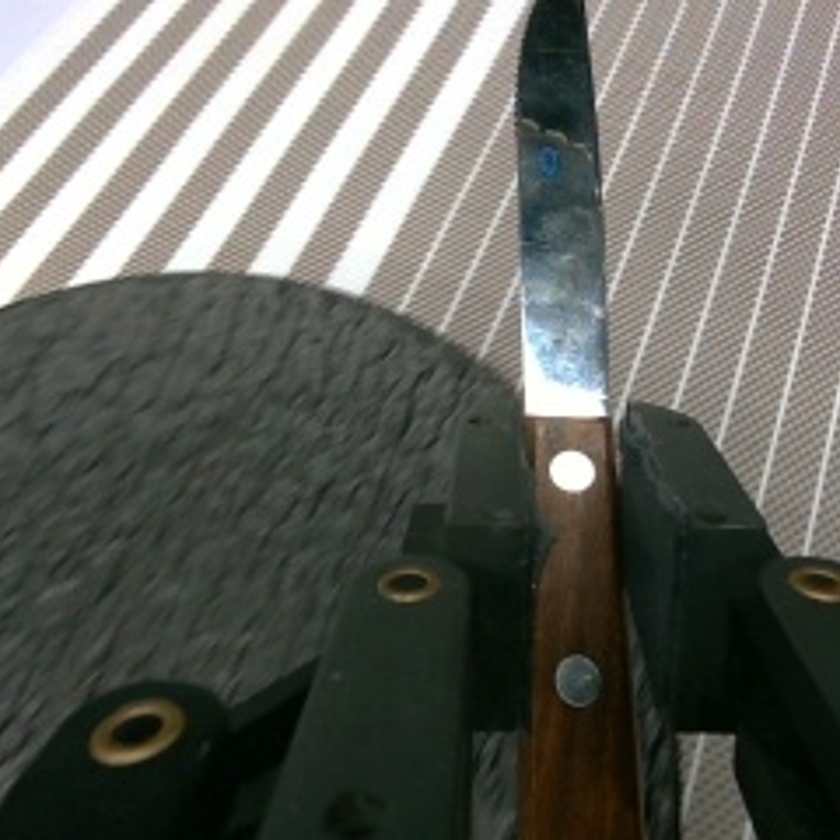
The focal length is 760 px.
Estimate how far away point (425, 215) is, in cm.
22.0
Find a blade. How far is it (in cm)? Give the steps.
Pixel: (565, 327)
Opposite edges: (523, 209), (600, 207)
Apparent size = √((600 - 523)² + (209 - 207)²) = 77 px
Actual size ≈ 1.1 cm
Depth = focal length · actual size / apparent size = 760 · 1.1 / 77 = 10.9 cm
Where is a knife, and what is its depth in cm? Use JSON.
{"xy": [579, 754], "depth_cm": 8.2}
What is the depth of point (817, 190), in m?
0.224
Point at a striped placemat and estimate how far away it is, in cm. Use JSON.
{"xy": [229, 134], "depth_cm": 23.6}
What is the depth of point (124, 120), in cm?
24.0
